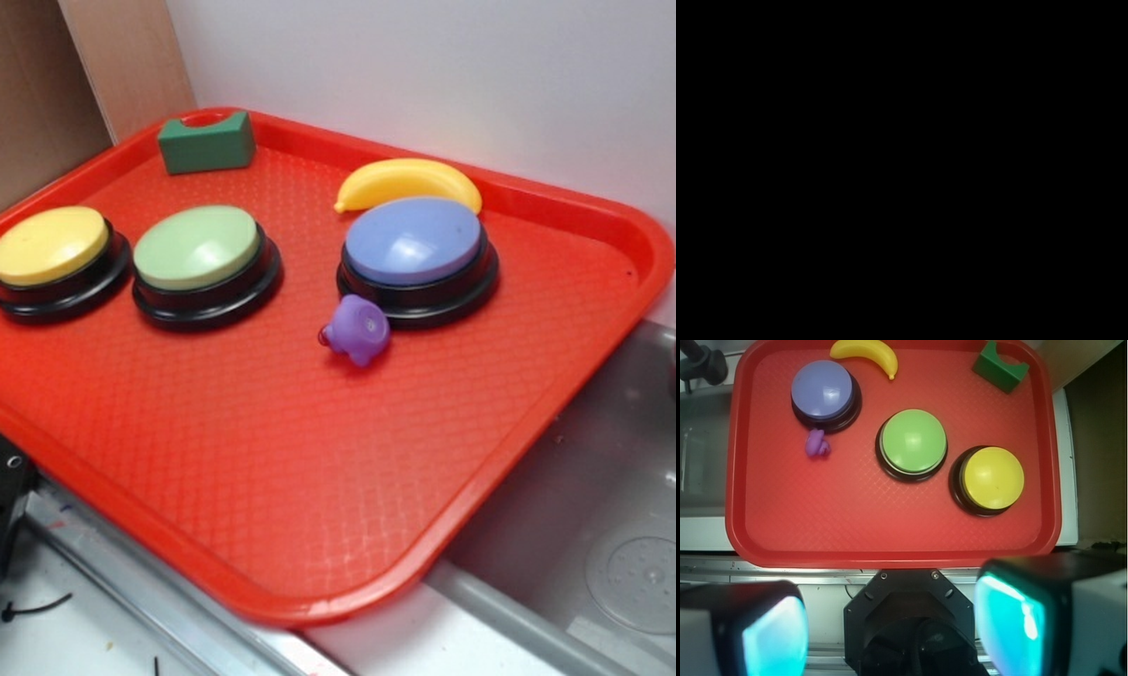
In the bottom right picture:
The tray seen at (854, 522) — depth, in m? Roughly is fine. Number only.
0.28
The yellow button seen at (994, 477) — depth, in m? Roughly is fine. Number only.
0.25
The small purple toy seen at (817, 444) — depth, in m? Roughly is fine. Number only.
0.26
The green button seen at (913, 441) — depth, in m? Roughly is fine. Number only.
0.25
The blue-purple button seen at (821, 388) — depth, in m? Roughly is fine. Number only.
0.25
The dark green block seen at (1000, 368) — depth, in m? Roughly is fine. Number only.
0.27
